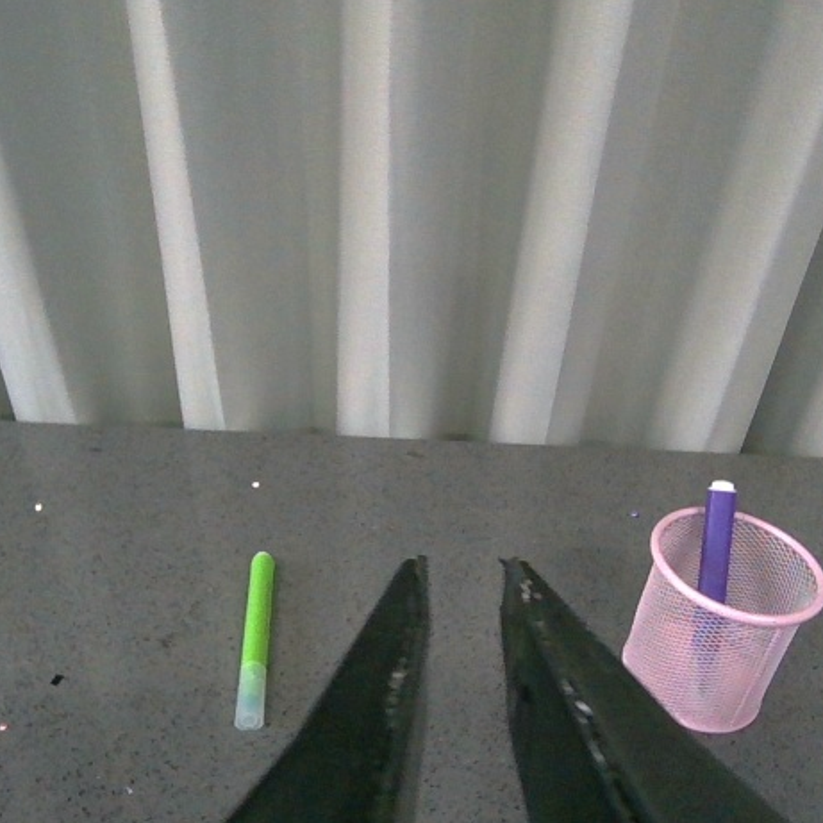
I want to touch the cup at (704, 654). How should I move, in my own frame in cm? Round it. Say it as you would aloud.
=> right sixteen centimetres, then down twenty-two centimetres, then forward nineteen centimetres
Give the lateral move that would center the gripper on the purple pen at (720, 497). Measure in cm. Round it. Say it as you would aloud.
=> right eighteen centimetres
